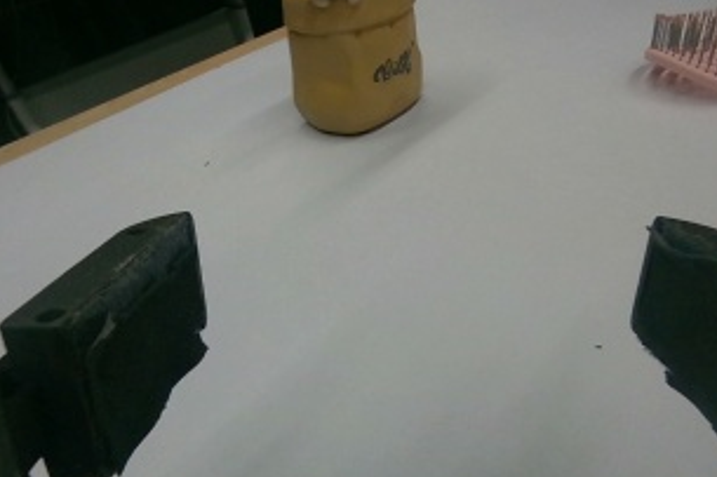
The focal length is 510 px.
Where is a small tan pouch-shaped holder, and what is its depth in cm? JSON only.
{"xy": [353, 41], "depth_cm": 27.7}
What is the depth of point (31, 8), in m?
1.417
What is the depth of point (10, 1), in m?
1.377
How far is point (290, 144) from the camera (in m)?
0.318
